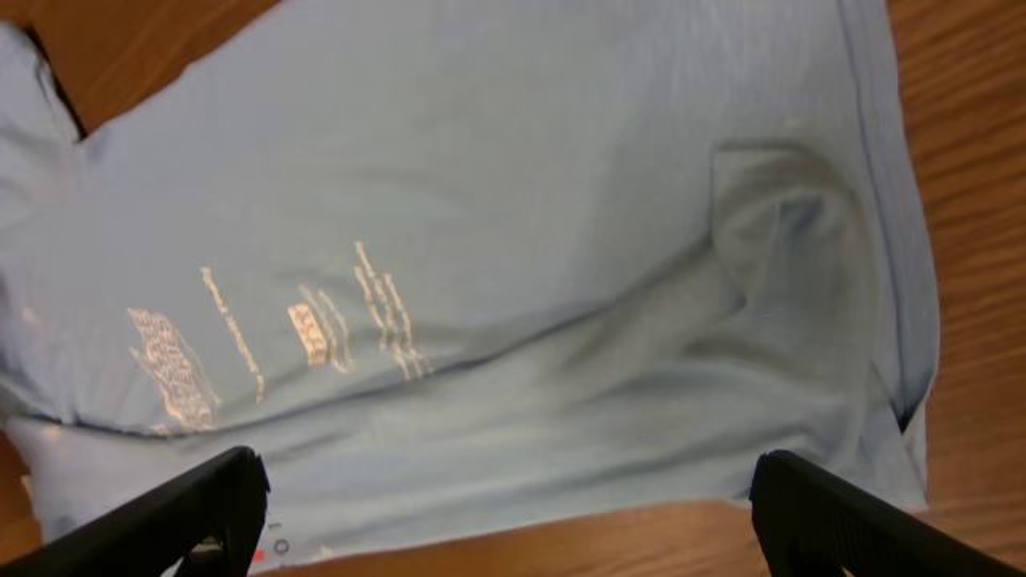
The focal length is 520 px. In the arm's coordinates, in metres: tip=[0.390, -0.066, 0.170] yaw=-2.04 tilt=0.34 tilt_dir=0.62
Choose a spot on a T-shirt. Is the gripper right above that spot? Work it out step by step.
T-shirt: pixel (486, 254)
Where the gripper would land: (616, 264)
Offset right in the picture ≈ -0.069 m
Offset up in the picture ≈ 0.001 m
Picture right, in the arm's axes = (cos(yaw), sin(yaw)) = (cos(-2.04), sin(-2.04)) = (-0.452, -0.892)
Picture up, in the arm's axes = (-sin(yaw), cos(yaw)) = (0.892, -0.452)
Move = offset right * picture right + offset up * picture up = -0.069 * (-0.452, -0.892) + 0.001 * (0.892, -0.452) = (0.032, 0.061) m
Target = tip + move = (0.390, -0.066) + (0.032, 0.061) = (0.422, -0.005) m
Length of the move = sqrt(0.032^2 + 0.061^2) = 0.069 m
Lined up (within 0.02 m)? 0.069 >= 0.02, so no
